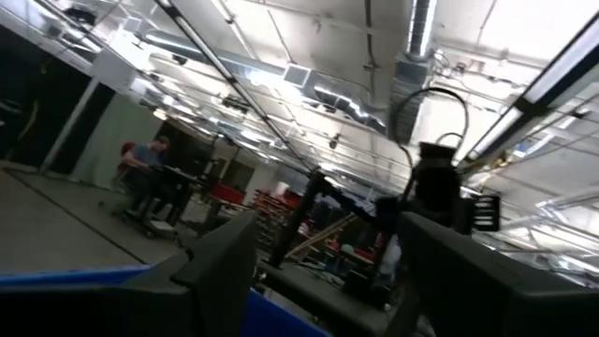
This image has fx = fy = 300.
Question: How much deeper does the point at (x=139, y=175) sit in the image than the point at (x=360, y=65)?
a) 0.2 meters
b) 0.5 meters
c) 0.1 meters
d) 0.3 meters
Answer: b

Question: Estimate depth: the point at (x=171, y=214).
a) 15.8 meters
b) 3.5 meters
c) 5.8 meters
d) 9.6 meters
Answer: b

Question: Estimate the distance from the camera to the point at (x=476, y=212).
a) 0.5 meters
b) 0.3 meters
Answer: a

